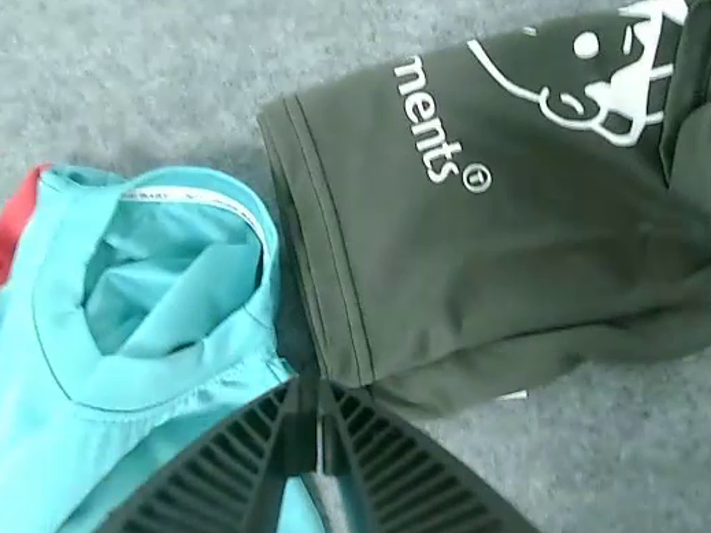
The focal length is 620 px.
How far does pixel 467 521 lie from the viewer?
3.45 inches

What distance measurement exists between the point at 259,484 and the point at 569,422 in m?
0.208

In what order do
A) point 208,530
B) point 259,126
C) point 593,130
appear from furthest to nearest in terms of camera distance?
point 259,126
point 593,130
point 208,530

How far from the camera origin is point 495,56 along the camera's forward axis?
11.49 inches

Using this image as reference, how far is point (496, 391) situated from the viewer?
27.5cm

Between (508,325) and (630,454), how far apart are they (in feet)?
0.245

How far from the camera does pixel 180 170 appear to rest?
266 millimetres

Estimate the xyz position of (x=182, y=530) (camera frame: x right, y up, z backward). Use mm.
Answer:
(-24, -37, -86)

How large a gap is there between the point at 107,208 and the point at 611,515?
0.822 feet

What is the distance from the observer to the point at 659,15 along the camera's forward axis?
0.278 metres

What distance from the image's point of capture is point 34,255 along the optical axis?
25.9 cm

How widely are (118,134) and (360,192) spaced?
13.2 cm

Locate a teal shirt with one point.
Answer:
(150, 302)

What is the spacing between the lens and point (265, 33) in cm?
31.9

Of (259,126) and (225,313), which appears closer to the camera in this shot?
(225,313)

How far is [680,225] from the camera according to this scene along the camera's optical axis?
10.62 inches

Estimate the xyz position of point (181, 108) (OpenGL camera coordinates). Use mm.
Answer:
(-89, 81, -320)

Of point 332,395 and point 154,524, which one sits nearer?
point 154,524
